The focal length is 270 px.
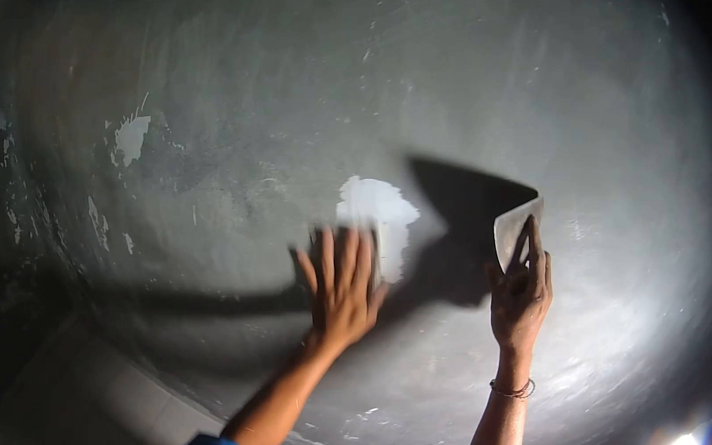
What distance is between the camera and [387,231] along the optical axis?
321mm

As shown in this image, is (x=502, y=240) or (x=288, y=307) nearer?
(x=502, y=240)

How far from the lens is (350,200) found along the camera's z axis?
0.315 meters

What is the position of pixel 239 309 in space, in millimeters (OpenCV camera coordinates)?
(-216, 161, 458)

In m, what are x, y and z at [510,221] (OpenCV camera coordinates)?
(0.148, -0.004, 0.233)

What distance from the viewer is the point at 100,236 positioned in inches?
19.89

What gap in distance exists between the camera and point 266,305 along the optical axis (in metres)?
0.430

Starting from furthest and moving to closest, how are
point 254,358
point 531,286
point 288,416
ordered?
point 254,358 > point 288,416 > point 531,286

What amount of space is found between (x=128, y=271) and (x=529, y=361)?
2.807ft

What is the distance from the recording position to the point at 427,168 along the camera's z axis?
0.280m

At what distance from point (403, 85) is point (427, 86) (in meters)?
0.024

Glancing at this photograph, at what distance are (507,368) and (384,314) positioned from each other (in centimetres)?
19.8

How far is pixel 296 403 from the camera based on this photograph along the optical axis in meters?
0.296

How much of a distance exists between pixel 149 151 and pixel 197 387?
98.0 centimetres

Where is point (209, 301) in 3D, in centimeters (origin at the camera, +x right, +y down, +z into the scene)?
(-29.4, 15.6, 47.5)

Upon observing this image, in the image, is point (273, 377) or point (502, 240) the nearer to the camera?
point (502, 240)

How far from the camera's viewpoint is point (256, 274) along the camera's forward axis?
0.400 meters

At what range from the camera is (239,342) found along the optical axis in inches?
20.69

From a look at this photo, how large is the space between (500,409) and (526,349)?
79mm

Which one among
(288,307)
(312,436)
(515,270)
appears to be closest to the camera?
(515,270)

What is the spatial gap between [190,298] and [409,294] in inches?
17.87

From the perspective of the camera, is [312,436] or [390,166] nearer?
[390,166]

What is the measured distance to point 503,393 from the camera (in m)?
0.233
